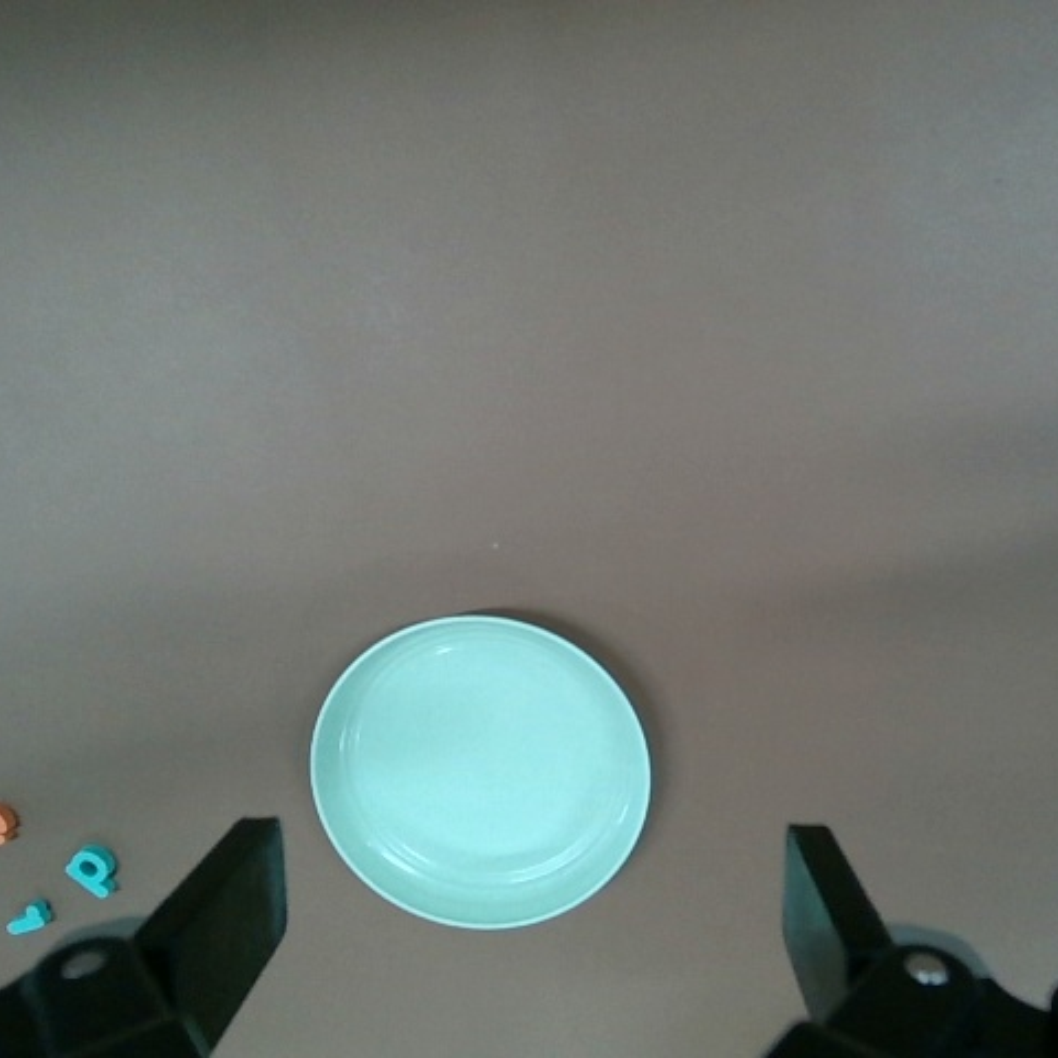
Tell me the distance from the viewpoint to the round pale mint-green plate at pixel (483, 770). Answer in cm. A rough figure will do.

51

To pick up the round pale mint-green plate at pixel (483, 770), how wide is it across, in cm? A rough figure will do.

20

